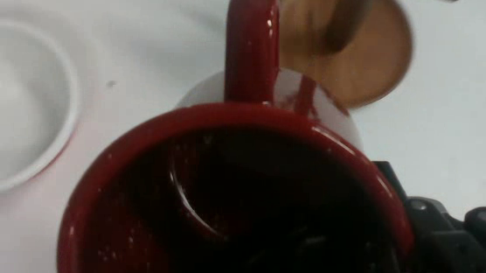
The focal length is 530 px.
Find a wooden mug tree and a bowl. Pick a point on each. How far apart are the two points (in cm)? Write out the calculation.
Wooden mug tree: at (360, 16), depth ~ 45.7 cm
Bowl: at (31, 103), depth ~ 46.2 cm
Offset across the image ~ 29.5 cm
Depth offset = 46.2 - 45.7 = 0.5 cm
Total distance = sqrt(offset across the image**2 + depth offset**2) = sqrt(29.5**2 + 0.5**2) = 29.5 cm
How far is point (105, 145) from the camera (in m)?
0.47
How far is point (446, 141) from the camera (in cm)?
50.5
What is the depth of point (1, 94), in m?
0.46
